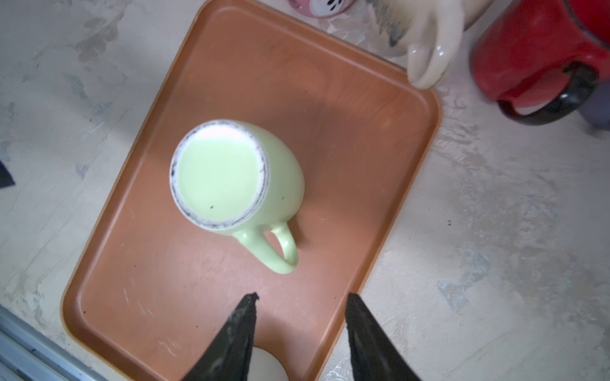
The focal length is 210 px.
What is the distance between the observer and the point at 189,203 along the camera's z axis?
120mm

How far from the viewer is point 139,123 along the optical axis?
24.2cm

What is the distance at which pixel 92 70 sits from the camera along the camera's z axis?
0.251 m

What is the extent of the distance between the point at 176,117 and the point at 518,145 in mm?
345

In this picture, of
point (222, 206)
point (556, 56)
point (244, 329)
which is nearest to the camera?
point (244, 329)

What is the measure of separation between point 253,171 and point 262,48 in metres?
0.171

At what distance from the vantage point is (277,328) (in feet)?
0.702

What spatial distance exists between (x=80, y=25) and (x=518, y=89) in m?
0.462

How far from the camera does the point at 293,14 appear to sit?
0.753 feet

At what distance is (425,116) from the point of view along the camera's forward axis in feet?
0.683

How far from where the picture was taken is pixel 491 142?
205mm

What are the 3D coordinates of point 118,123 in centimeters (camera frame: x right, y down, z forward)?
(-20.9, -6.9, 24.5)

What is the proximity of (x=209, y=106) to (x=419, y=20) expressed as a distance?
202 millimetres

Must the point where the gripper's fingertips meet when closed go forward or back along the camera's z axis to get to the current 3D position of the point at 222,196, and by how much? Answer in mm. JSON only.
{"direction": "forward", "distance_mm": 25}

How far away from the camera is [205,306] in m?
0.222

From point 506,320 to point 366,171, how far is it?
182 millimetres

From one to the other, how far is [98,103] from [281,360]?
33.3cm

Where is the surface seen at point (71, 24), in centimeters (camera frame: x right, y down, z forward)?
(-27.5, -18.3, 25.6)

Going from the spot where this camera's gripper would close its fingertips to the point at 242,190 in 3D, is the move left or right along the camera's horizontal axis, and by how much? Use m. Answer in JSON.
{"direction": "left", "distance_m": 0.031}

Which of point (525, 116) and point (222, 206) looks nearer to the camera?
point (222, 206)

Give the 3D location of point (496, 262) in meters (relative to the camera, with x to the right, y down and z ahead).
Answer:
(0.183, 0.066, 0.201)

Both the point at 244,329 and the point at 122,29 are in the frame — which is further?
the point at 122,29

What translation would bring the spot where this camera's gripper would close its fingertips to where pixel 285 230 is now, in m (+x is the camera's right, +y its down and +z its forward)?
(-0.013, -0.015, 0.092)

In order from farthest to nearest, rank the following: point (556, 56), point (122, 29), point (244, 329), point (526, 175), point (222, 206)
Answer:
point (122, 29), point (526, 175), point (556, 56), point (222, 206), point (244, 329)

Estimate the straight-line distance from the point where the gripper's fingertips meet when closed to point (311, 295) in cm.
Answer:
12.8

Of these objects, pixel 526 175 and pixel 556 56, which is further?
pixel 526 175

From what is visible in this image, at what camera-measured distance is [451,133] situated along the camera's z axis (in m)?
0.209
